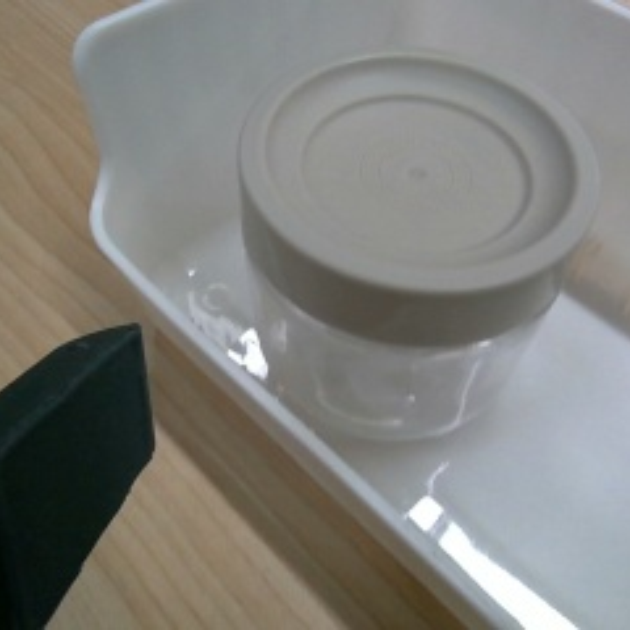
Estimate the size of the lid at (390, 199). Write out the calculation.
True span ≈ 7.2 cm
Opposite edges: (245, 199), (594, 199)
Span in the image = 594 - 245 = 349 px
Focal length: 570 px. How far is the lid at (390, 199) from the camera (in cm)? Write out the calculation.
Depth = focal length * true span / span in the image = 570 * 7.2 / 349 = 11.8 cm
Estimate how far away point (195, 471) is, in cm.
17.4
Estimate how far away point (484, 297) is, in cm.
10.8
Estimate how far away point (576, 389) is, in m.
0.20
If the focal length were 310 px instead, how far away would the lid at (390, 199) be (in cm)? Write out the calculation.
Depth = focal length * true span / span in the image = 310 * 7.2 / 349 = 6.4 cm
